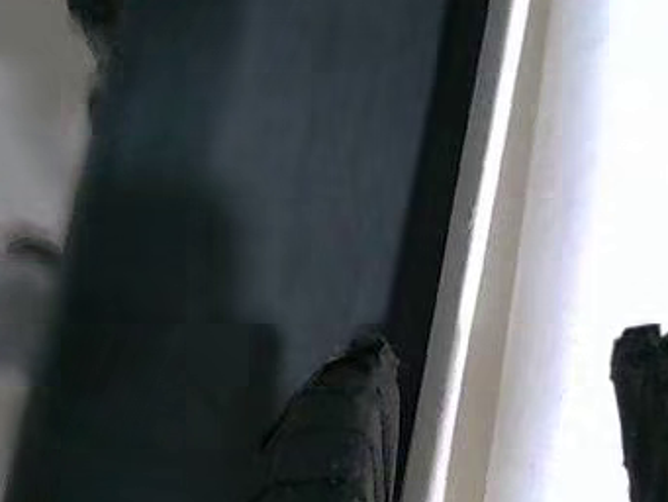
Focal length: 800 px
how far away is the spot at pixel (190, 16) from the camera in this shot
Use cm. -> 18.6 cm.
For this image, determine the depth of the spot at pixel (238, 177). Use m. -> Around 0.180 m.
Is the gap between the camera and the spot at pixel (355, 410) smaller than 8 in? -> yes
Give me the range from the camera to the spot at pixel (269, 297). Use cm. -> Its depth is about 17.7 cm.
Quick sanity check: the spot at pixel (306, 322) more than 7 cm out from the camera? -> yes
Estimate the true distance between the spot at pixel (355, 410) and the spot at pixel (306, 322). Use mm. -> Looks like 93 mm.
